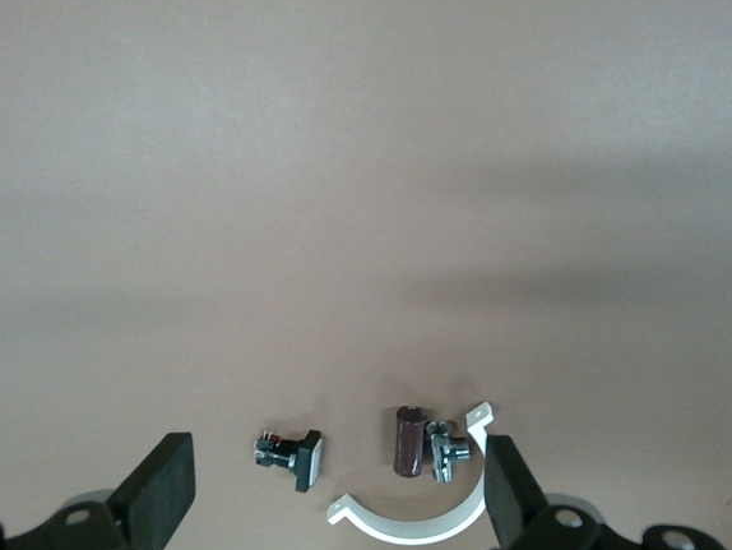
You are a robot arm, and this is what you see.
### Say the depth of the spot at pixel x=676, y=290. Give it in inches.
It's roughly 17 inches from the lens.

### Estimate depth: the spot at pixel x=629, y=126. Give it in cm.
Roughly 40 centimetres.

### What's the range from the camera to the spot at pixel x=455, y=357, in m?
I'd estimate 0.47 metres.

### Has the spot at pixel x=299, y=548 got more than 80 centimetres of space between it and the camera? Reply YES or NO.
NO

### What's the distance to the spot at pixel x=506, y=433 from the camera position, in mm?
About 484 millimetres.

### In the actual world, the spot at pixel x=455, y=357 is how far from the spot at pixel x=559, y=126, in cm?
It's about 22 centimetres.

